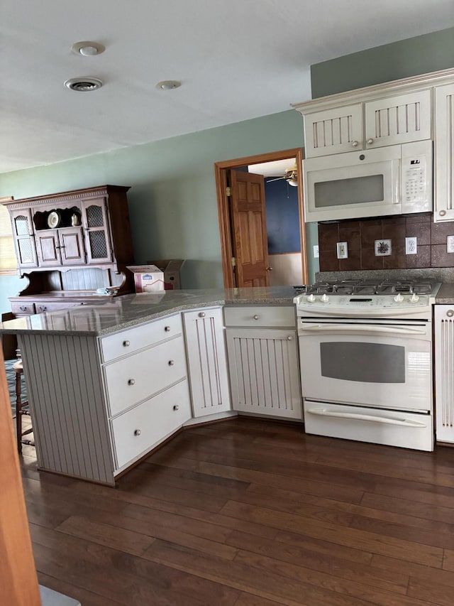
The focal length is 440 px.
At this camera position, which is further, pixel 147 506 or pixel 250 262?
pixel 250 262

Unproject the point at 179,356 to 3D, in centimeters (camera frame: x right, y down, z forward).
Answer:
(-31, 35, 286)

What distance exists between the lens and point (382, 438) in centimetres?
253

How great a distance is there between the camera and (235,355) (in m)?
2.96

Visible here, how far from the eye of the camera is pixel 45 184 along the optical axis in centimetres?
576

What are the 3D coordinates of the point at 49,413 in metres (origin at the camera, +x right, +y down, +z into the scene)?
(-1.00, 0.62, 2.47)

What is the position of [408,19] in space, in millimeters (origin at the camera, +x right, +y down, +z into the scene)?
(1038, -1620, 2510)

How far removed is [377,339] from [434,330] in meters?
0.30

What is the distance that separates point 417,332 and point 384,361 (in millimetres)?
246

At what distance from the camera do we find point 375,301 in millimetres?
2461

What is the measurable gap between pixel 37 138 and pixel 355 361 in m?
3.79

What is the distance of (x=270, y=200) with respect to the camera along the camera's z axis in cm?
780

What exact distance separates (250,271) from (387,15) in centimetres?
285

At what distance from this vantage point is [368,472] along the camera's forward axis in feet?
7.50

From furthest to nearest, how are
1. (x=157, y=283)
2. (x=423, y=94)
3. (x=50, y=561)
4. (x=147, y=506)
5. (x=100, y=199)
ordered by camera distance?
(x=100, y=199)
(x=157, y=283)
(x=423, y=94)
(x=147, y=506)
(x=50, y=561)

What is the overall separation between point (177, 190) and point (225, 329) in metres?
2.52

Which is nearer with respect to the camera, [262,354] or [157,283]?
[262,354]

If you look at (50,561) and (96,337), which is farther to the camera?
(96,337)

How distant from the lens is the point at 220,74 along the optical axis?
10.2 ft

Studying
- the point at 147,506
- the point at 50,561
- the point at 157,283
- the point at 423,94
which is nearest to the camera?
the point at 50,561

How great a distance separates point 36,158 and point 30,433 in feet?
11.7

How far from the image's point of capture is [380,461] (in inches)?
93.7

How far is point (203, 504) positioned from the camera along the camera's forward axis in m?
2.12
